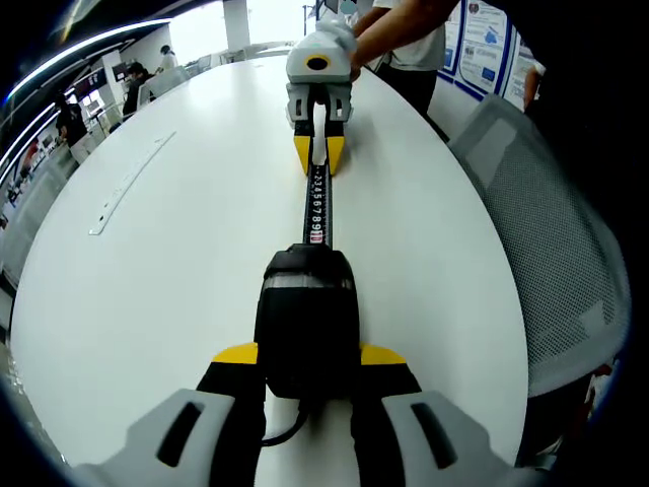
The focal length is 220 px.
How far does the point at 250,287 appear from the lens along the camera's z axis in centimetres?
17.2

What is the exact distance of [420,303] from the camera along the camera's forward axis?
0.166 metres

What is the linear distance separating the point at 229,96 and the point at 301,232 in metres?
0.569

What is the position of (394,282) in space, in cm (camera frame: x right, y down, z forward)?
(6.8, 3.2, 17.7)

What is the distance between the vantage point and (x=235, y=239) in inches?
7.82

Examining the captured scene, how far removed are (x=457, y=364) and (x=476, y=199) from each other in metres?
0.234

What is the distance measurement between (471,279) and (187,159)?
427 millimetres

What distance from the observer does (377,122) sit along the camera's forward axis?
1.170 ft

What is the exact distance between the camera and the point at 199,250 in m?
0.191

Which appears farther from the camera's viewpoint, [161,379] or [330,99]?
[330,99]

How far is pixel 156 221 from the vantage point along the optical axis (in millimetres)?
213

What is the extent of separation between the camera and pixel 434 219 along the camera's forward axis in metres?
0.219

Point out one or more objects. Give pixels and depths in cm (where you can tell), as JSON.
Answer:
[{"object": "mesh office chair", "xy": [548, 254]}, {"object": "case", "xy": [307, 318], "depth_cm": 7.8}]

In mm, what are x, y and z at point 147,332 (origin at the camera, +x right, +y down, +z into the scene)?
(-158, 81, 140)

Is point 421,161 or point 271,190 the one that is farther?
point 421,161

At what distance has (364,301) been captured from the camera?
16.7cm

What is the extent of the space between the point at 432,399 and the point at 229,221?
0.728 feet

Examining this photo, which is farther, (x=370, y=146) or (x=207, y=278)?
(x=370, y=146)
